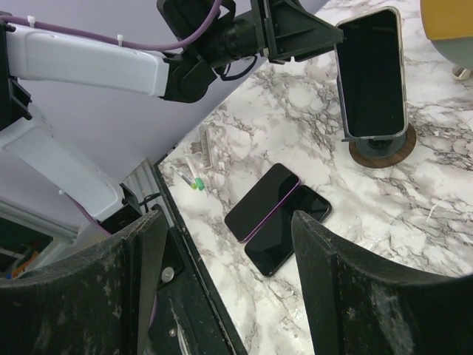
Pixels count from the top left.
<question>Which way should the small stand near 375,154 be pushed to move it toward the nearest side edge of the photo, right or left?</question>
<answer>Right</answer>
<question>A puck slides from the small stand near 375,154 horizontally toward the right border of the image. Will it go over the image's central vertical line?</question>
<answer>No</answer>
<question>Going to the phone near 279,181 and then back again, does the gripper move leftward first, in the camera's view?</question>
<answer>No</answer>
